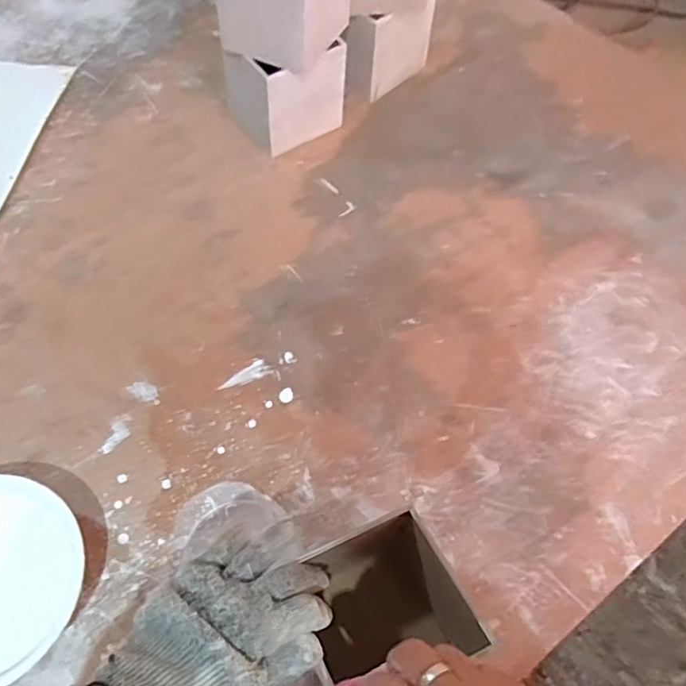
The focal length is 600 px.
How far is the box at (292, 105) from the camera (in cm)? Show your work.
Edges: (226, 97), (344, 97)
Actual span ≈ 14.7 cm
Apparent span = 344 − 226 = 118 px
Depth = focal length × actual span / apparent span = 600 × 14.7 / 118 = 74.7 cm
